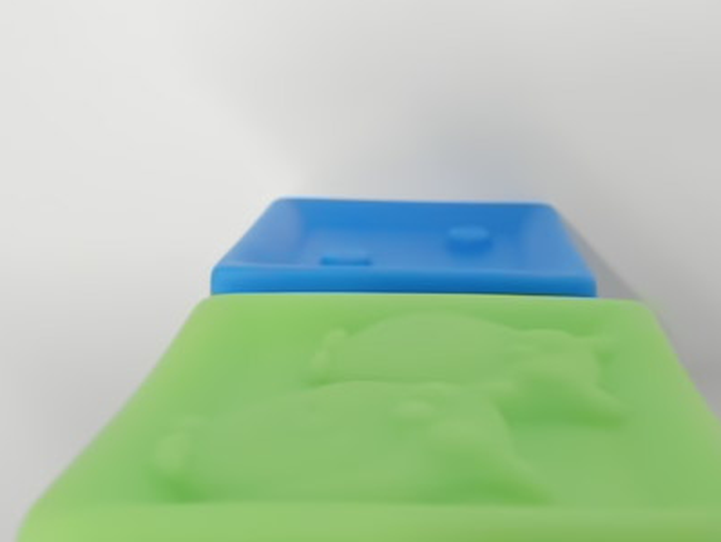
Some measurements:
### Guess how far the surface at (191, 180) is from the lens.
Options: 0.7 in | 3.3 in | 7.1 in | 1.6 in
7.1 in

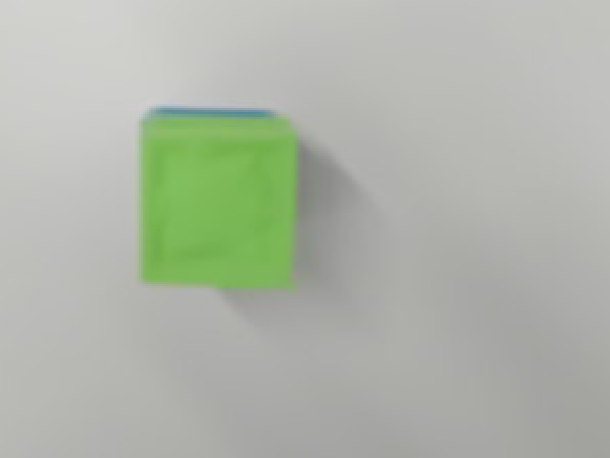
### Guess how far the surface at (606, 5) is from the lens.
Options: 80.5 in | 49.1 in | 30.0 in | 18.3 in
18.3 in

